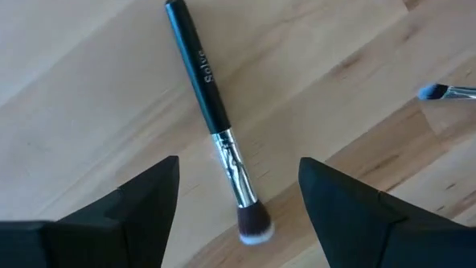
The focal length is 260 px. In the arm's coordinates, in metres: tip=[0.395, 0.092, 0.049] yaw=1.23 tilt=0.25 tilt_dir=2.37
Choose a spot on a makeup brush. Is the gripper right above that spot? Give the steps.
Makeup brush: pixel (255, 224)
Going straight down, the gripper lands at: (233, 154)
Offset right in the image ≈ 0.012 m
Offset up in the image ≈ -0.041 m
Image right, in the arm's axes = (cos(yaw), sin(yaw)) = (cos(1.23), sin(1.23)) = (0.334, 0.942)
Image up, in the arm's axes = (-sin(yaw), cos(yaw)) = (-0.942, 0.334)
Move = offset right × image right + offset up × image up = 0.012 × (0.334, 0.942) + (-0.041) × (-0.942, 0.334) = (0.043, -0.002) m
New position = tip + move = (0.395, 0.092) + (0.043, -0.002) = (0.438, 0.090) m
Distance to move = √(0.043² + (-0.002)²) = 0.043 m
Lined up (within 0.02 m)? 0.043 ≥ 0.02, so no
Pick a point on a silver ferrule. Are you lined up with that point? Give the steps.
Silver ferrule: pixel (224, 140)
Going straight down, the gripper lands at: (233, 154)
Offset right in the image ≈ -0.005 m
Offset up in the image ≈ 0.008 m
Image right, in the arm's axes = (cos(yaw), sin(yaw)) = (cos(1.23), sin(1.23)) = (0.334, 0.942)
Image up, in the arm's axes = (-sin(yaw), cos(yaw)) = (-0.942, 0.334)
Move = offset right × image right + offset up × image up = -0.005 × (0.334, 0.942) + 0.008 × (-0.942, 0.334) = (-0.009, -0.002) m
New position = tip + move = (0.395, 0.092) + (-0.009, -0.002) = (0.386, 0.090) m
Distance to move = √((-0.009)² + (-0.002)²) = 0.009 m
Lined up (within 0.02 m)? 0.009 < 0.02, so yes
